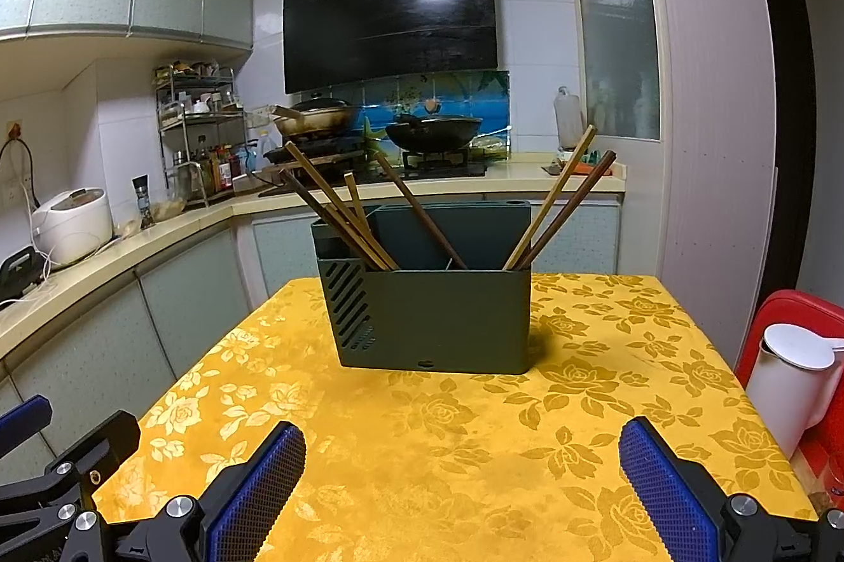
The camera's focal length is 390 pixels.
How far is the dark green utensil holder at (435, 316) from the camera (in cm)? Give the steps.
True size ~ 15.1 cm
Opposite edges: (421, 222), (421, 369)
Size in the image = 369 - 222 = 147 px
Distance = focal length * true size / size in the image = 390 * 15.1 / 147 = 40.1 cm
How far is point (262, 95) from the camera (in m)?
1.376
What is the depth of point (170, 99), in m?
0.978
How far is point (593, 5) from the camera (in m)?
0.981
